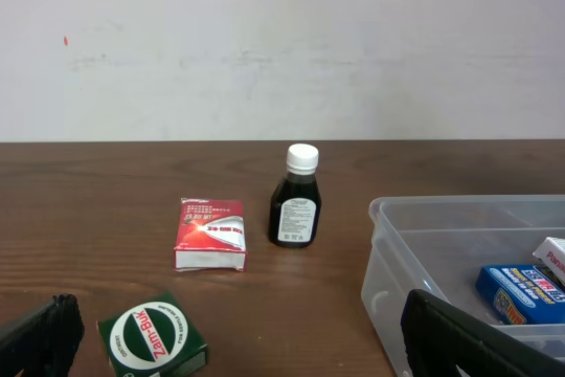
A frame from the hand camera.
> If someone wrote a minus sign in front of their answer for the length of the red box at pixel (211, 229) minus the length of the white cap at pixel (301, 152), did they err?
yes
> If the red box at pixel (211, 229) were used as a stand-in for the size of the white cap at pixel (301, 152), would that underestimate or overestimate the size of the white cap at pixel (301, 152)?
overestimate
